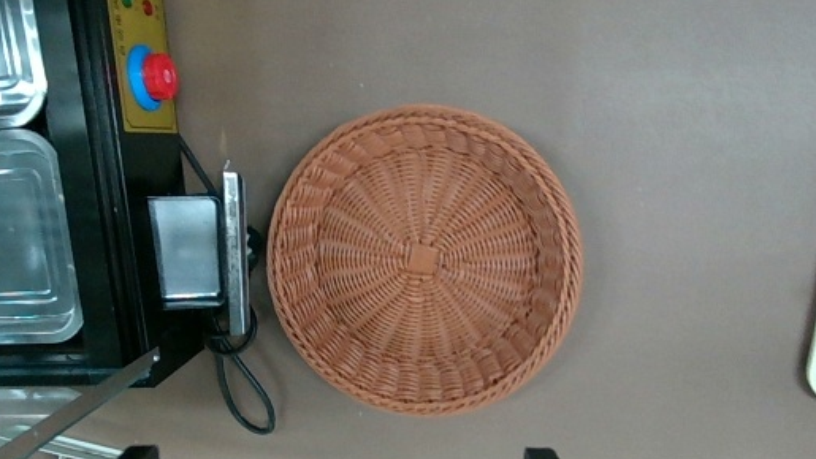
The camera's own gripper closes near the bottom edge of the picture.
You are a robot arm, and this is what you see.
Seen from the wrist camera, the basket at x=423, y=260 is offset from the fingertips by 0.05 m to the right.
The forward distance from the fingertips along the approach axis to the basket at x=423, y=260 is 0.44 m.
